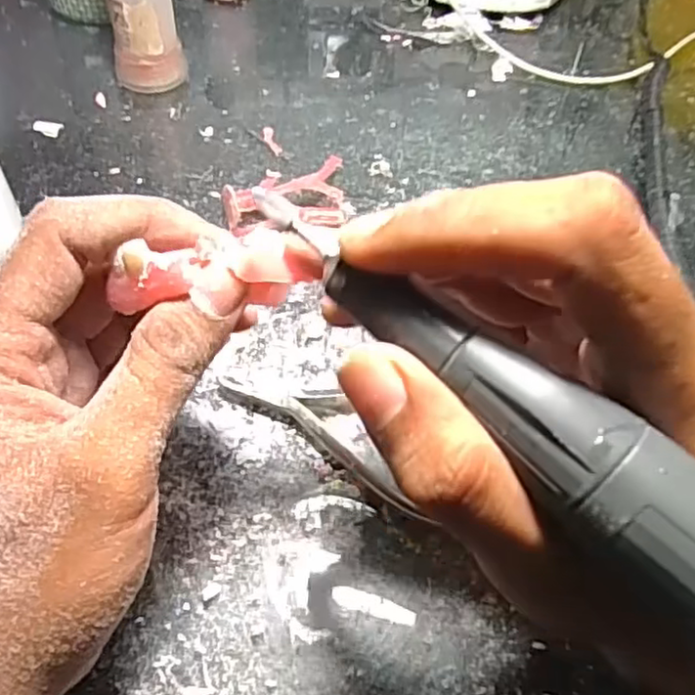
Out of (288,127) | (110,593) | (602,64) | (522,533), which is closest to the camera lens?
(522,533)

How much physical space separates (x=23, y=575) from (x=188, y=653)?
0.298 feet

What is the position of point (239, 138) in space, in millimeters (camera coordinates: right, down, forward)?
(-64, -120, 390)

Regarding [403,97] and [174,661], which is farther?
[403,97]

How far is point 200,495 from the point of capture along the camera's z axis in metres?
0.255

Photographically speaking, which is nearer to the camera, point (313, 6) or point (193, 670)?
point (193, 670)

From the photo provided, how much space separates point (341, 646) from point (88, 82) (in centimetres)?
36.6

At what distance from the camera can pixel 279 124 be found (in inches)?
15.74

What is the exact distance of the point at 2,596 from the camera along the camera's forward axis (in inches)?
5.77

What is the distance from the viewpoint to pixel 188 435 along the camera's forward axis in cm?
27.0

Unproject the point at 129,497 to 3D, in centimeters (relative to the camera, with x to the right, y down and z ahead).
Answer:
(-5.3, 3.6, 15.6)

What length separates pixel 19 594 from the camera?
0.147m

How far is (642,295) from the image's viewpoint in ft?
0.408

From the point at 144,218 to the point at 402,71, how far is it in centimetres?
31.4

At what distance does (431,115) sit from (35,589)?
0.354 metres

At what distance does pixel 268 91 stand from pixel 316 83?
31 millimetres

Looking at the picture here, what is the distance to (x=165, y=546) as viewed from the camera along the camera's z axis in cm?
24.2

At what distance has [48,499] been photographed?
5.91 inches

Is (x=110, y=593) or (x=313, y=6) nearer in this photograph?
(x=110, y=593)

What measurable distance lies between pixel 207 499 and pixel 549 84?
0.344 m

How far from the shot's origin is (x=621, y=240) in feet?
0.397

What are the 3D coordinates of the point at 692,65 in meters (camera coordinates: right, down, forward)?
(0.224, -0.184, 0.465)

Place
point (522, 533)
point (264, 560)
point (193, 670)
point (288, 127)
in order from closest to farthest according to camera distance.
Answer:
point (522, 533), point (193, 670), point (264, 560), point (288, 127)
